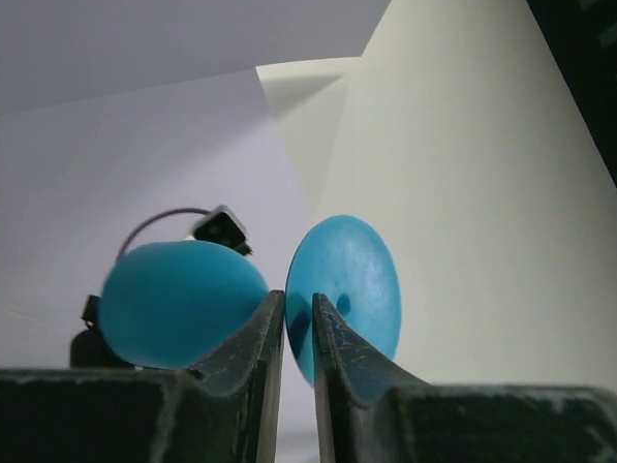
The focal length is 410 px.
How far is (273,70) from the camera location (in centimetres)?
117.7

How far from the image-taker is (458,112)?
53.04 inches

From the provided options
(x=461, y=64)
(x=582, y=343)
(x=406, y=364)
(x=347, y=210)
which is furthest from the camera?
(x=461, y=64)

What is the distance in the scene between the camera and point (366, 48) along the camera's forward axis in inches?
51.69

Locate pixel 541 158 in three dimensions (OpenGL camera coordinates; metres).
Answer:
(0.799, 0.250, -1.396)

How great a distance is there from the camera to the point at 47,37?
78.7 cm

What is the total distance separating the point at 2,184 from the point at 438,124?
1.19m

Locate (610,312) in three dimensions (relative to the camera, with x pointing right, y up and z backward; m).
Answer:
(0.950, -0.255, -1.268)

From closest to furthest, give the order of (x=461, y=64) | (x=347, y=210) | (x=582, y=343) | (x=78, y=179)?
1. (x=78, y=179)
2. (x=347, y=210)
3. (x=582, y=343)
4. (x=461, y=64)

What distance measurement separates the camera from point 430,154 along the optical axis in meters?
1.25

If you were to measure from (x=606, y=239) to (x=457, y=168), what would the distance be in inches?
23.62

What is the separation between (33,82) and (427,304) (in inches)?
42.34

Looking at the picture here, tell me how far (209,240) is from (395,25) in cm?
128.3

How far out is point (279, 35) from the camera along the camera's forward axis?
3.379 feet

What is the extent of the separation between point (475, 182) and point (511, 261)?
0.869 ft

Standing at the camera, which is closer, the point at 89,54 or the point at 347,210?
the point at 89,54

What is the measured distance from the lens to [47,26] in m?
0.77

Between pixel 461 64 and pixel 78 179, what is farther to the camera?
pixel 461 64

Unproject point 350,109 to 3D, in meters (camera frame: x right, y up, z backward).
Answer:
(0.127, 0.366, -1.218)

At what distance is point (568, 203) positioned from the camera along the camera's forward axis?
137.2 centimetres

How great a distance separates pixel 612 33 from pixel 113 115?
6.155ft

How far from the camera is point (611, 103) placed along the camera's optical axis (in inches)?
65.27
